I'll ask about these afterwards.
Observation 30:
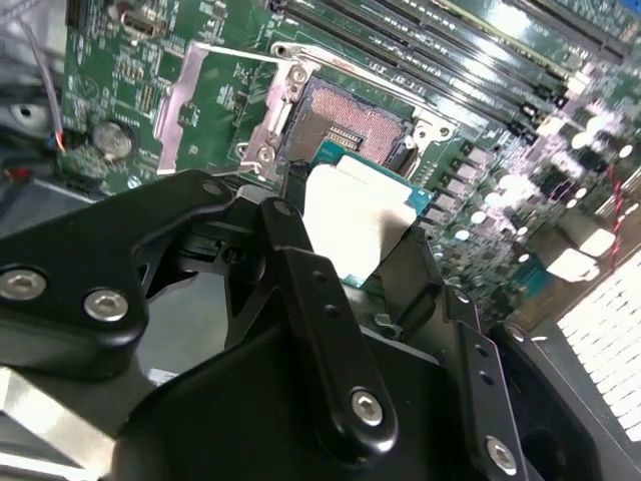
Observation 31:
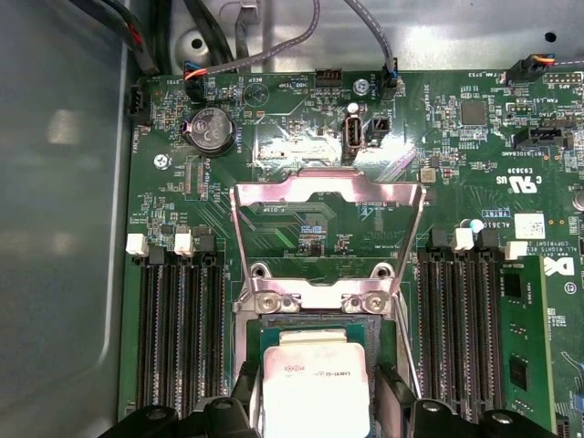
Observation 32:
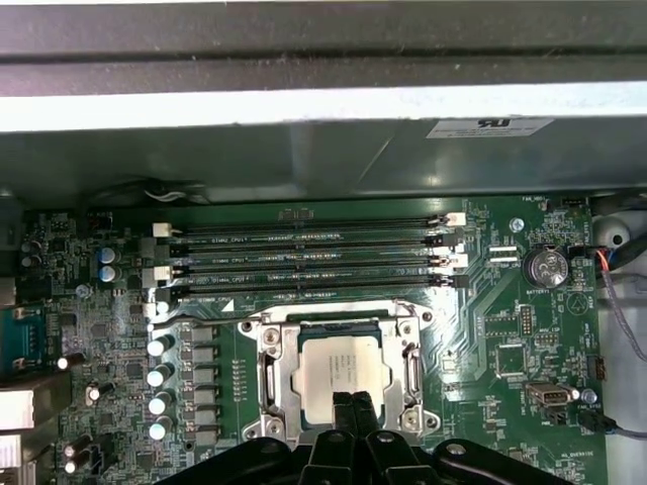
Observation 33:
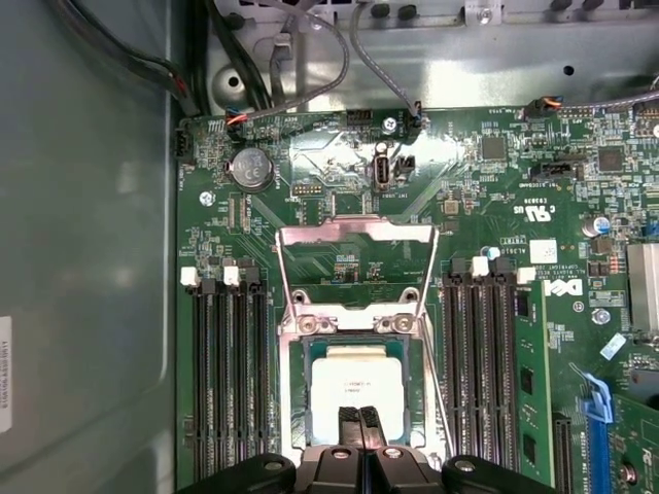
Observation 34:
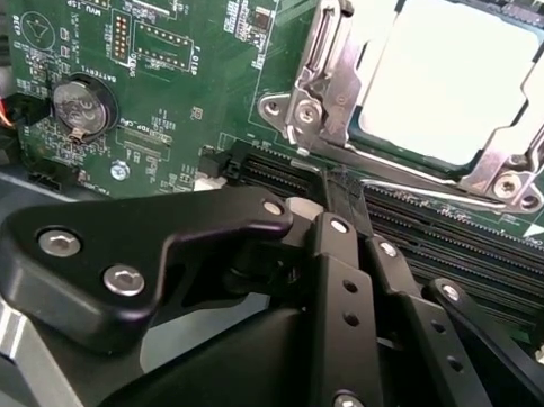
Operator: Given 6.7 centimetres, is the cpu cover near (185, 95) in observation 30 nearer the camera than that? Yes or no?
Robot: No
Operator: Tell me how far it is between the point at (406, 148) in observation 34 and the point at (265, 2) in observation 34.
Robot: Straight line: 6.2 centimetres.
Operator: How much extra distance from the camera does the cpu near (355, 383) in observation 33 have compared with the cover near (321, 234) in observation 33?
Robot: It's 4.0 centimetres deeper.
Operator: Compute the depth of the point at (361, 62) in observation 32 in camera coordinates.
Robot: The camera is 6.1 centimetres from the point at (361, 62) in observation 32.
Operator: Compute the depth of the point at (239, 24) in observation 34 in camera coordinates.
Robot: Close to 14.1 centimetres.
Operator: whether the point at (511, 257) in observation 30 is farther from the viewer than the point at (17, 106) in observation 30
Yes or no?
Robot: Yes
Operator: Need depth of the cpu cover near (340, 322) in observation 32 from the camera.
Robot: Approximately 20.6 centimetres.
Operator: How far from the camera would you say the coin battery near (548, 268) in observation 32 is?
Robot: It's 21.0 centimetres away.
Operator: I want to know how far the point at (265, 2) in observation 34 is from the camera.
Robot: It's 13.6 centimetres away.
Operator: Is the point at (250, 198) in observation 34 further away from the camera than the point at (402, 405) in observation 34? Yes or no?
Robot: Yes
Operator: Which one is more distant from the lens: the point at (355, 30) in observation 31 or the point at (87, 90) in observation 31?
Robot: The point at (355, 30) in observation 31 is further away.
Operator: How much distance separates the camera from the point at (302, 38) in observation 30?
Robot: I'd say 18.6 centimetres.
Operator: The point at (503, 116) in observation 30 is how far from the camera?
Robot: Roughly 20.5 centimetres.
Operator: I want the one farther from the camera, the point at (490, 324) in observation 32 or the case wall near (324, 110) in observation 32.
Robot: My answer is the point at (490, 324) in observation 32.
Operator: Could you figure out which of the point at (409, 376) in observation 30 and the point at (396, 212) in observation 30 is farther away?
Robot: The point at (396, 212) in observation 30 is the farther one.
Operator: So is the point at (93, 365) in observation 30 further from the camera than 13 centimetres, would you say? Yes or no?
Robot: No
